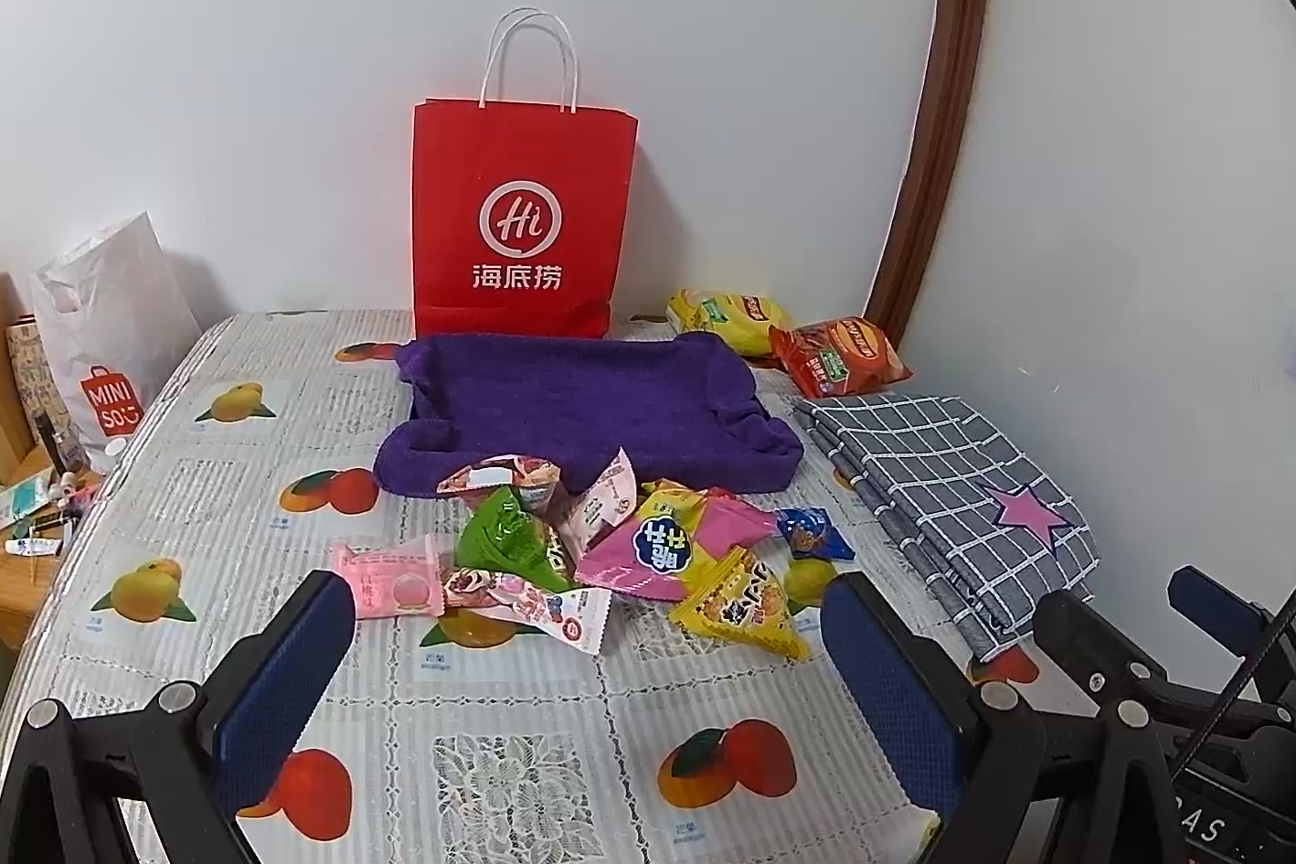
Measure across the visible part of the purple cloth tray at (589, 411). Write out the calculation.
True size ~ 33.1 cm
Edges: (409, 417), (770, 412)
Size in the image = sqrt((770 - 409)**2 + (417 - 412)**2) = 361 px
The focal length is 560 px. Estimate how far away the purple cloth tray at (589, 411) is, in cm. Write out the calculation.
Depth = focal length * true size / size in the image = 560 * 33.1 / 361 = 51.3 cm
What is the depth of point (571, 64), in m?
0.57
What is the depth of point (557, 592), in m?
0.33
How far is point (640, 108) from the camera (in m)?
0.61
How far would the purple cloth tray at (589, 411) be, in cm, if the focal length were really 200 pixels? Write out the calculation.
Depth = focal length * true size / size in the image = 200 * 33.1 / 361 = 18.3 cm
